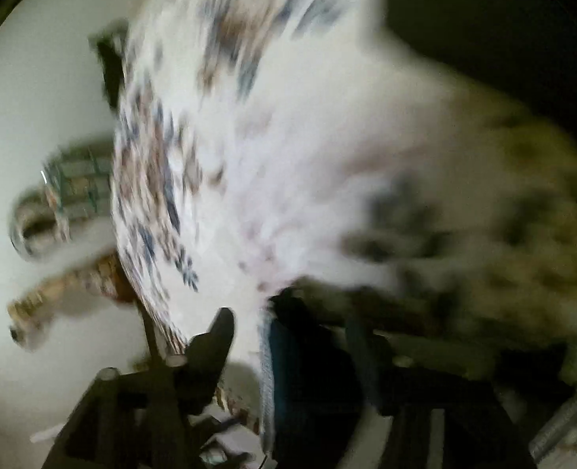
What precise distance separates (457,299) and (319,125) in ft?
0.453

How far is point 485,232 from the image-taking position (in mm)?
97

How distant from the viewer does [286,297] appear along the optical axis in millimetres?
179

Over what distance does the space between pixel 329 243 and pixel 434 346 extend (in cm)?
9.7

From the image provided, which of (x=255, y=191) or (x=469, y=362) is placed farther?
(x=255, y=191)

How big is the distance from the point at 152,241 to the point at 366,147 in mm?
363

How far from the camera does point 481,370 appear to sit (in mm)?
97

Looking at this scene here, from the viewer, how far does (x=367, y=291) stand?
14.7 cm

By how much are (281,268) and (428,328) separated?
116 millimetres

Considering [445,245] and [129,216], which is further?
[129,216]

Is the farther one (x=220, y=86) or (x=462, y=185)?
(x=220, y=86)

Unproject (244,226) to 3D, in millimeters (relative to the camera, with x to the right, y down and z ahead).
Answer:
(-37, -7, 208)

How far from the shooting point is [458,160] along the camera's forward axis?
0.102 meters

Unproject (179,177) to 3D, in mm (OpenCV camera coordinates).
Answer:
(-130, -70, 268)

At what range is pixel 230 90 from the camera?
0.639ft

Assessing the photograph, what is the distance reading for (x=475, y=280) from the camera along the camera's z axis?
102 millimetres

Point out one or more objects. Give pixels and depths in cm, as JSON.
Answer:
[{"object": "patterned garment", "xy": [291, 160], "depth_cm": 16.9}]

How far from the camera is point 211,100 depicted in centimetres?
21.3
